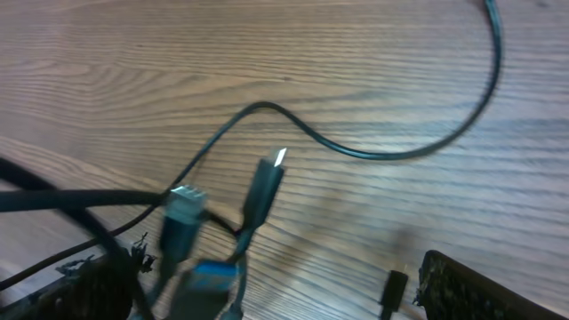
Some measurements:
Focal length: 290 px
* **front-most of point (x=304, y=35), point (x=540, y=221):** point (x=540, y=221)
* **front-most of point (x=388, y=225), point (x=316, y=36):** point (x=388, y=225)
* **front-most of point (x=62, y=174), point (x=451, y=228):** point (x=451, y=228)
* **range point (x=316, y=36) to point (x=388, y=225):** 16.8 cm
